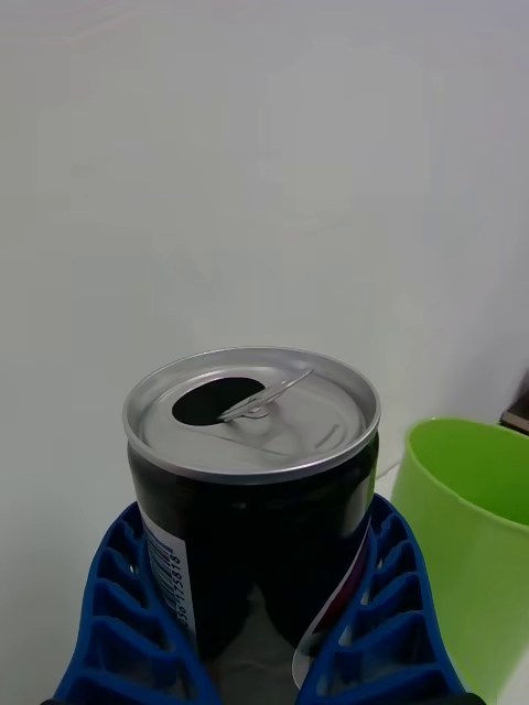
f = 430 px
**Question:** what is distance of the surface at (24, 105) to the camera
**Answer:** approximately 19.8 cm

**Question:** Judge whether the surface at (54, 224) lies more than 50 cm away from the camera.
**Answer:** no

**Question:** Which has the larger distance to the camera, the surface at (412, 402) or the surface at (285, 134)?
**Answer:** the surface at (412, 402)

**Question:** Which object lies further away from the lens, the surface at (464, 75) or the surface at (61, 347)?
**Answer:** the surface at (464, 75)

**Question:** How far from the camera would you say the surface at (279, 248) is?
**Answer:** approximately 34.3 cm

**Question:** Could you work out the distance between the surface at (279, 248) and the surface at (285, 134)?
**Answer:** approximately 8.1 cm

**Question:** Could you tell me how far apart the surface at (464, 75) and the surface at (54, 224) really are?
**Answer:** approximately 44.3 cm

